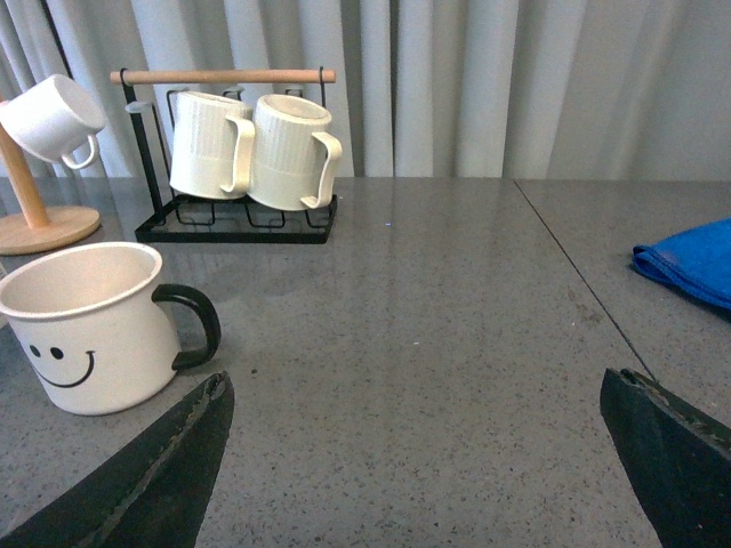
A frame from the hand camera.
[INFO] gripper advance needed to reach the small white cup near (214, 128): 0.356m
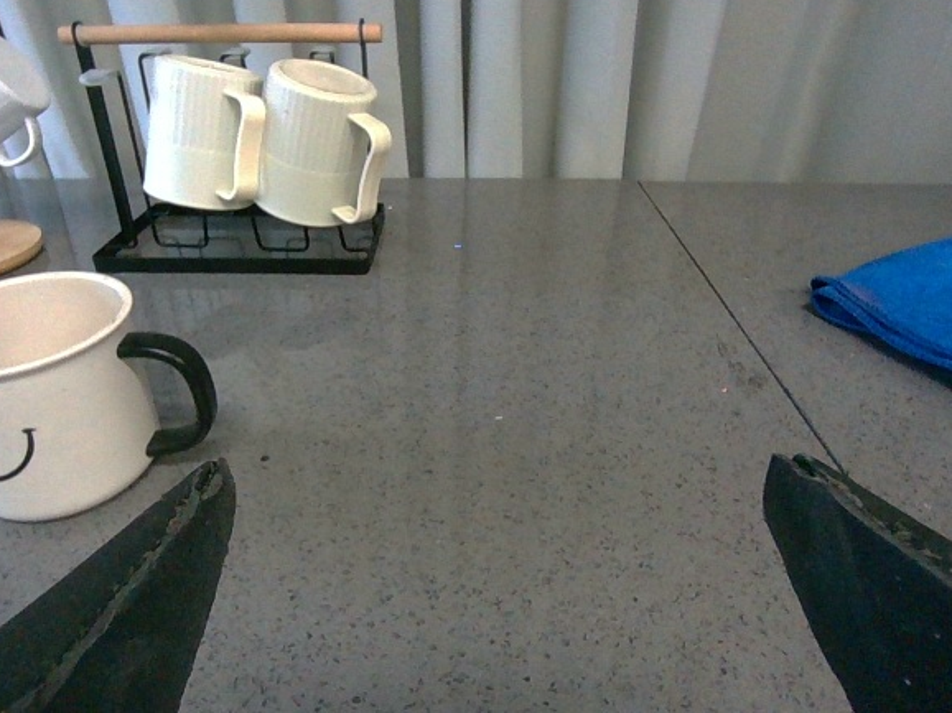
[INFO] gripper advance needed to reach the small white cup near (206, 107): 0.356m
